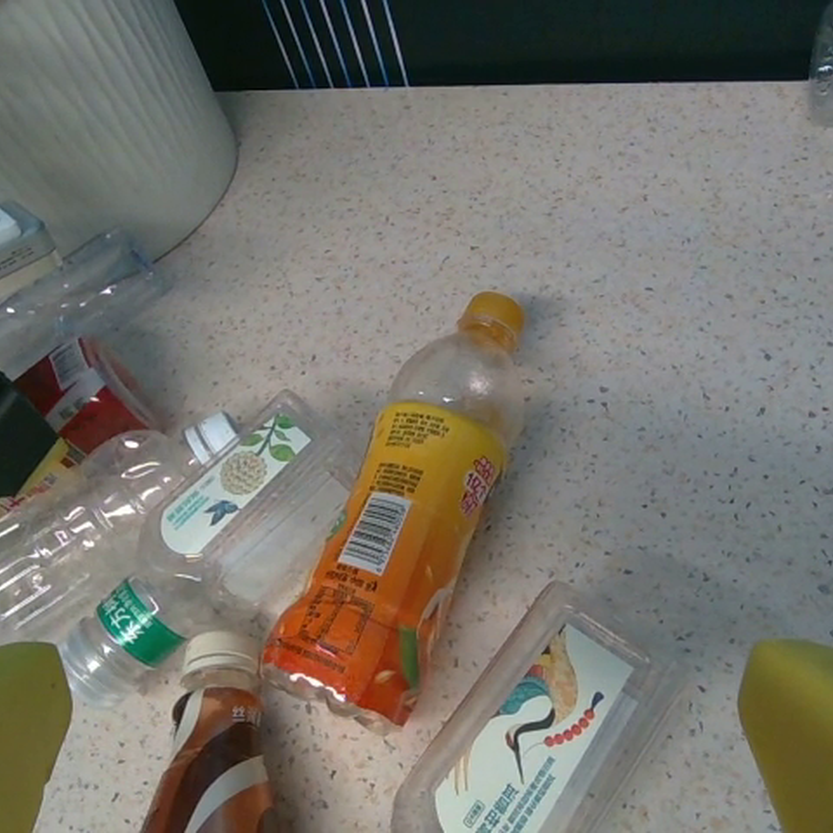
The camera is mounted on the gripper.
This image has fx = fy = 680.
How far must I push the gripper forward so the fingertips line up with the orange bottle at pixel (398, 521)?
16 cm
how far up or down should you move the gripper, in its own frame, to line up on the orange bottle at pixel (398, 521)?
down by 8 cm
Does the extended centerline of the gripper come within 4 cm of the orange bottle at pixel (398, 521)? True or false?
false
